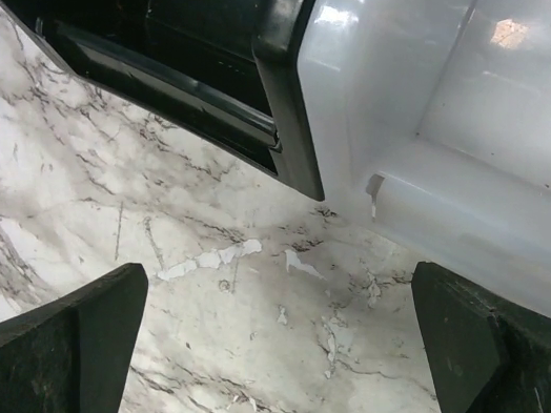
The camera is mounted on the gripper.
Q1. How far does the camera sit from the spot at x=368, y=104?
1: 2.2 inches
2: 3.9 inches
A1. 2

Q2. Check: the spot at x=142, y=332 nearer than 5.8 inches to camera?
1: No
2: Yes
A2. 1

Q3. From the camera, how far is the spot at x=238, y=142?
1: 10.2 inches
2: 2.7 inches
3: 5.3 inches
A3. 3

